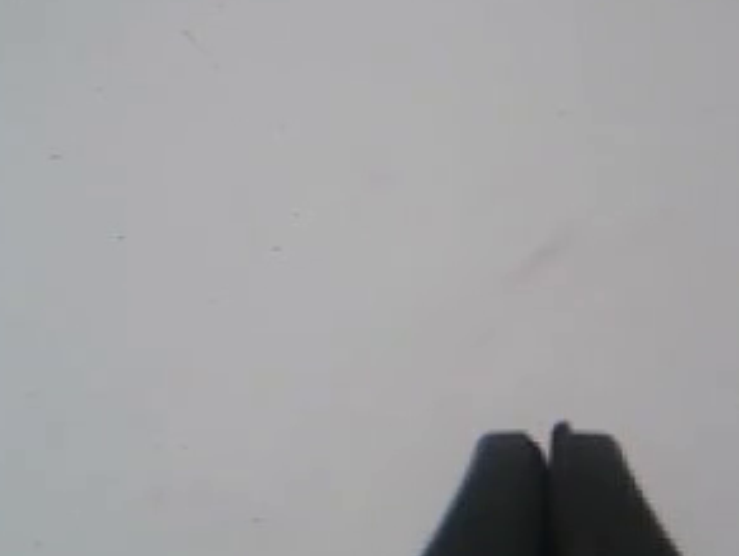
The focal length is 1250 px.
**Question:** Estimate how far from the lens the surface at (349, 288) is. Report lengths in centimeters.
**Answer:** It's about 43.0 centimeters away.

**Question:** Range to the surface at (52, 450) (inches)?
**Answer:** Approximately 14.3 inches.

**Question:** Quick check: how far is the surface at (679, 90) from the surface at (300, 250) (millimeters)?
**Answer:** I get 227 millimeters.

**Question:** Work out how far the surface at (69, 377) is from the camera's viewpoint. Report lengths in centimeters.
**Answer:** I'd say 38.9 centimeters.

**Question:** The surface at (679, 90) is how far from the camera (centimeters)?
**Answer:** 57.6 centimeters from the camera.

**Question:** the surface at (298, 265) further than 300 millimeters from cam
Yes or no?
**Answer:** yes

